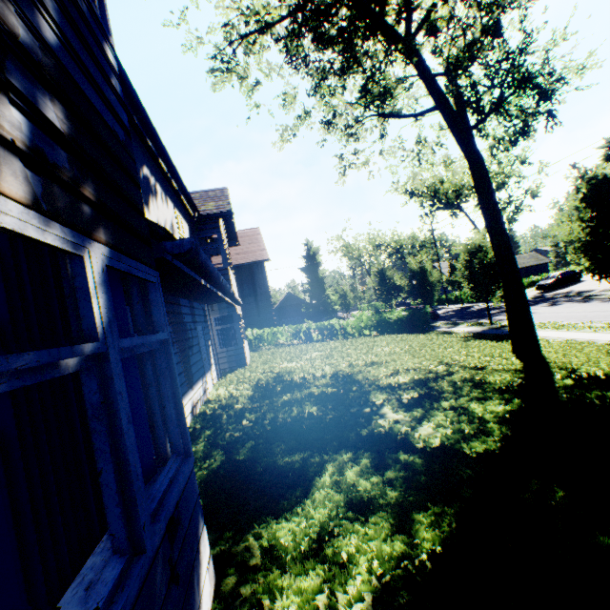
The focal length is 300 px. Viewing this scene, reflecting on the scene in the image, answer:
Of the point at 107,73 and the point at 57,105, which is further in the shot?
the point at 107,73

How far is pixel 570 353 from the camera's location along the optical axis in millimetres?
10148

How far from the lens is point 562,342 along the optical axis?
12570 millimetres

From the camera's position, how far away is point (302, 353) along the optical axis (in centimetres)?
1644

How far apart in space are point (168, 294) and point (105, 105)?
212 inches

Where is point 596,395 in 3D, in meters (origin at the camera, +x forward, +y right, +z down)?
(5.47, 5.22, 1.62)

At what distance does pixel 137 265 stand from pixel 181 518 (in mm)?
1712

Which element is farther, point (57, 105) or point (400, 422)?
point (400, 422)

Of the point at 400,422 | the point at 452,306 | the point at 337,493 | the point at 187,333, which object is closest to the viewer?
the point at 337,493

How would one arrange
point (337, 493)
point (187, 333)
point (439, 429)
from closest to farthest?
point (337, 493) → point (439, 429) → point (187, 333)

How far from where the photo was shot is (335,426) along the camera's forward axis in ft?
17.3

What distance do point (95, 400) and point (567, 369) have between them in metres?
9.93

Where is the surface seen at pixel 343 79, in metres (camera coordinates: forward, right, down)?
(14.91, 1.89, -11.02)

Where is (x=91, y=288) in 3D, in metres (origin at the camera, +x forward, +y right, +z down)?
(1.43, -1.01, -0.08)

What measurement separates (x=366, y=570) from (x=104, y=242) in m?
2.94

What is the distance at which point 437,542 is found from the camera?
2.54 metres

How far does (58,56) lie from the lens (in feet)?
5.15

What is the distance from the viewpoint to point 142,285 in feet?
8.14

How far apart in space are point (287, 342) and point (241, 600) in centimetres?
2012

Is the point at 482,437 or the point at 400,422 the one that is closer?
the point at 482,437

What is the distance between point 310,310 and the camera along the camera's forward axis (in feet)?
165

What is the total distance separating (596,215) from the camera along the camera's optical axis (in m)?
12.6

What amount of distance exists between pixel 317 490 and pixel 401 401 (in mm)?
3199
